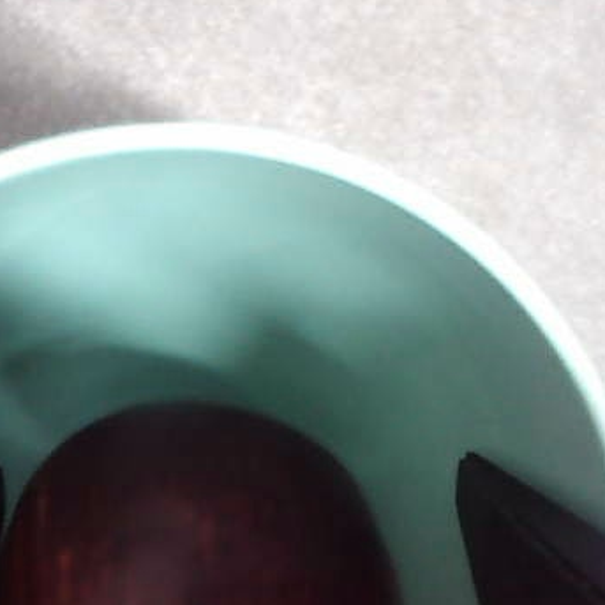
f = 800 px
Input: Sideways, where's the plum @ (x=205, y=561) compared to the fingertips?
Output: Left 0.4 centimetres.
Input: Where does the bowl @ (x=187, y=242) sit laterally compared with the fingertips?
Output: Left 0.9 centimetres.
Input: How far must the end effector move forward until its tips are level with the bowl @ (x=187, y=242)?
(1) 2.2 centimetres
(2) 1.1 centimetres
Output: (1) 2.2 centimetres
